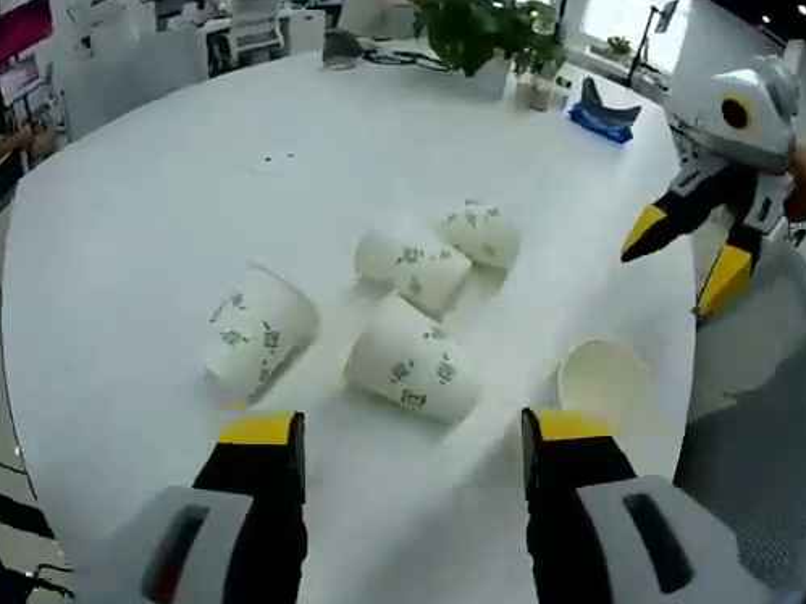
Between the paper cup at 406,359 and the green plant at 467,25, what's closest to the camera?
the paper cup
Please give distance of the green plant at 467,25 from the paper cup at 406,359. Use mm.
~716 mm
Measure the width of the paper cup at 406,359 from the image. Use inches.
~2 in
